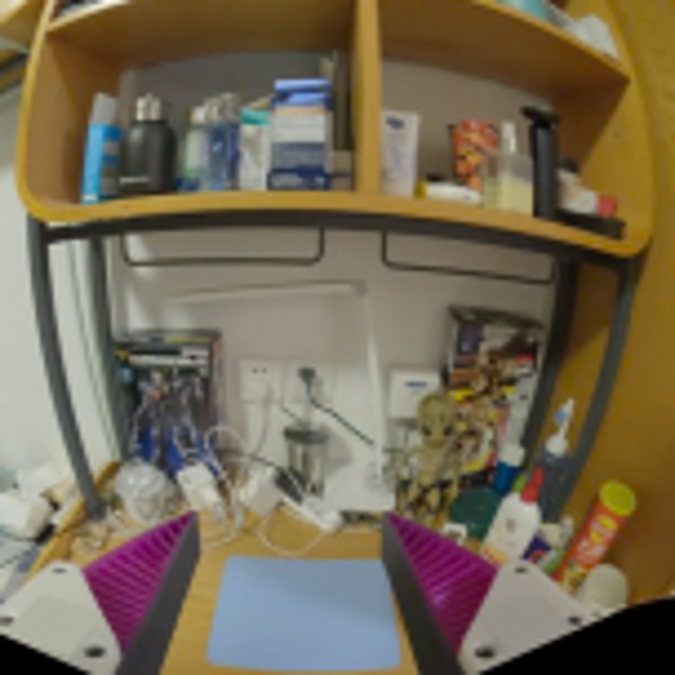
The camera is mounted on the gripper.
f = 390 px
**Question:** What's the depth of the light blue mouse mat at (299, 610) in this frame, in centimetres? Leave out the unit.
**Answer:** 46.4

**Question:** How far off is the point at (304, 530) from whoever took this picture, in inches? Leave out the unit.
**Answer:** 24.9

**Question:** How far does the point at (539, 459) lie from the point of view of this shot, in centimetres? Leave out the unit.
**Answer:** 61.1

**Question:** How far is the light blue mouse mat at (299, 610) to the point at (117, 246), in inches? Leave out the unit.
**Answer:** 27.9

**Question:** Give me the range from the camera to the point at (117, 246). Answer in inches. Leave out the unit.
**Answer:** 25.3

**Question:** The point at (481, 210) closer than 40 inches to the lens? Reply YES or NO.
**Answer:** YES

